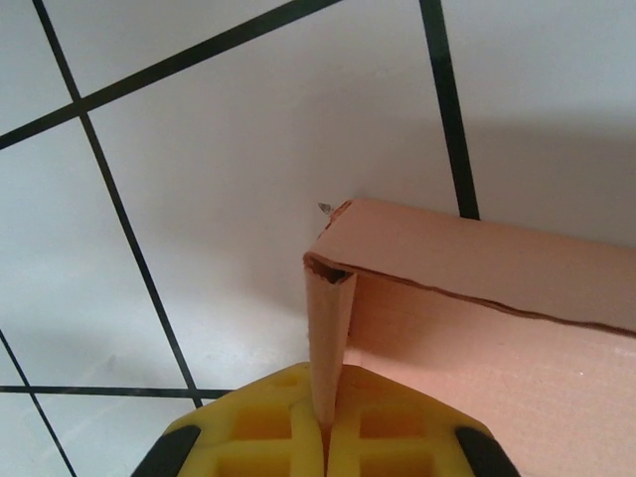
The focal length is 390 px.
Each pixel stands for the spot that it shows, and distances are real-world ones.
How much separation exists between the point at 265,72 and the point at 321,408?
7.4cm

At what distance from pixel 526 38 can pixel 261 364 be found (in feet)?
0.349

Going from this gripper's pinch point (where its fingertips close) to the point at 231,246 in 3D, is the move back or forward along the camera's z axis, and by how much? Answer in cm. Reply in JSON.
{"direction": "forward", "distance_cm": 1.8}

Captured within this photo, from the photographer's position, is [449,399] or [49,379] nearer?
[449,399]

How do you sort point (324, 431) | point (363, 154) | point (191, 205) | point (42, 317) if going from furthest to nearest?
point (42, 317)
point (191, 205)
point (363, 154)
point (324, 431)

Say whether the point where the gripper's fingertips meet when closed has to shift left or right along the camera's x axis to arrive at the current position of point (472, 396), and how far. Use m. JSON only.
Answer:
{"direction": "right", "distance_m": 0.036}

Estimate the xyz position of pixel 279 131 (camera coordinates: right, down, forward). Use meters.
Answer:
(-0.009, -0.026, 0.095)

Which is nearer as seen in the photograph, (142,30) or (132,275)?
(142,30)

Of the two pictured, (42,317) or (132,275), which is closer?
(132,275)

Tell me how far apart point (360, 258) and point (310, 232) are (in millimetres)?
39

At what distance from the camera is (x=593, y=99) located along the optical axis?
7.1 cm

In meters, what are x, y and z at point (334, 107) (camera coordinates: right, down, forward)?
(0.004, -0.030, 0.088)

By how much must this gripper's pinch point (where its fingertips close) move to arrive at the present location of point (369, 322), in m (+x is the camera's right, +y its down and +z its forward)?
(0.011, -0.014, 0.002)

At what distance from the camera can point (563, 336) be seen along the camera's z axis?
0.266 ft

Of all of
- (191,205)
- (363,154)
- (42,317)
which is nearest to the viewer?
(363,154)

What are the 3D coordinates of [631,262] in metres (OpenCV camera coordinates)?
(0.057, 0.004, 0.071)

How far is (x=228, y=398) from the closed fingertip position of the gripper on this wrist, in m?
0.027

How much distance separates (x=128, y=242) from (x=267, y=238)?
5.1 cm

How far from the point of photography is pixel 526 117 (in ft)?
0.247

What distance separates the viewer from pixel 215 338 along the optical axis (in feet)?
0.412

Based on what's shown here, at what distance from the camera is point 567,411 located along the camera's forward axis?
0.087m

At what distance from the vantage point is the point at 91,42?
10.6 cm

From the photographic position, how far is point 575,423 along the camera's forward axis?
87 millimetres

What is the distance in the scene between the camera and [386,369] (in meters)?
0.099

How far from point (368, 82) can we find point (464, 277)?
0.047 meters

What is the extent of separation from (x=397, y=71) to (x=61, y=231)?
124mm

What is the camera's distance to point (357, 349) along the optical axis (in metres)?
0.100
